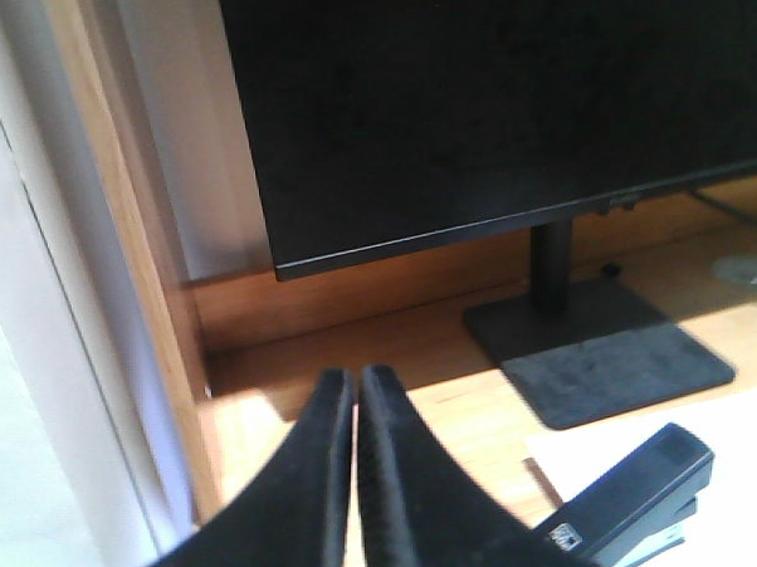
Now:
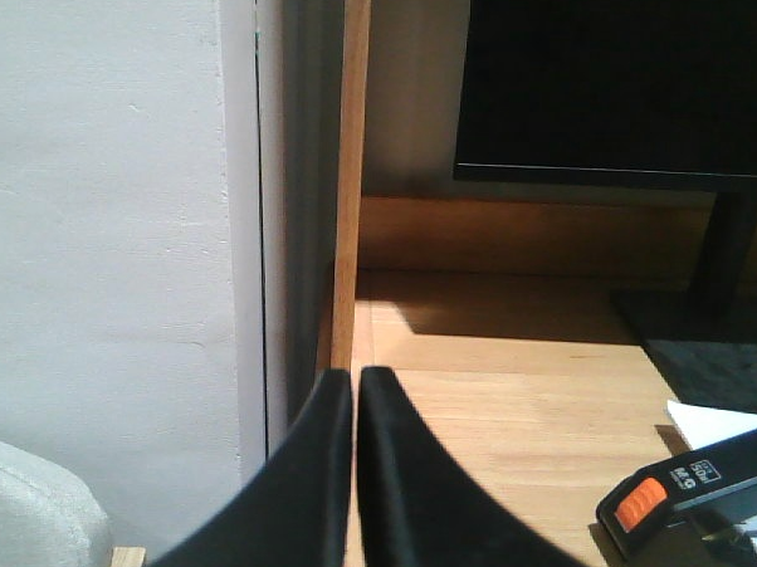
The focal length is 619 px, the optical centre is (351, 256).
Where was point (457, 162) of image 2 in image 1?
[275, 264]
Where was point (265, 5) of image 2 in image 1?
[23, 145]
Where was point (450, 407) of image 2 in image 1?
hidden
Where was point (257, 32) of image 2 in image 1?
[21, 179]
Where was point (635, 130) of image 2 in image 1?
[436, 194]
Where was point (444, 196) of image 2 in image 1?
hidden
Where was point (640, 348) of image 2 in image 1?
[498, 372]
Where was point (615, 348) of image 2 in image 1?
[476, 379]
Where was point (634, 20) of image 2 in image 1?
[407, 94]
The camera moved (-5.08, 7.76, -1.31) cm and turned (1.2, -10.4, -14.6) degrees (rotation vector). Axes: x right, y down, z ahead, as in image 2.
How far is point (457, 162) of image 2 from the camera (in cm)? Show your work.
In image 1: (275, 264)
Lens distortion: small
With the camera's turn undone = (275, 264) rotated by (-1.2, 10.4, 14.6) degrees = (385, 272)
Disparity in y = 272 − 162 = 110 px
Pixels from centre = 272 − 256 = 16 px
Depth = (focal length × move down − pixels from centre × move ahead) ÷ disparity = (619 × 7.76 − 16 × (-1.31)) ÷ 110 = (4803.44 − (-20.96)) ÷ 110 = 4824.4 ÷ 110 = 43.9 cm
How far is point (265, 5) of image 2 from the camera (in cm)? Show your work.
In image 1: (23, 145)
Lens distortion: small
With the camera's turn undone = (23, 145) rotated by (-1.2, 10.4, 14.6) degrees = (189, 106)
Disparity in y = 106 − 5 = 101 px
Pixels from centre = 106 − 256 = -150 px
Depth = (focal length × move down − pixels from centre × move ahead) ÷ disparity = (619 × 7.76 − (-150) × (-1.31)) ÷ 101 = (4803.44 − 196.5) ÷ 101 = 4606.94 ÷ 101 = 45.6 cm
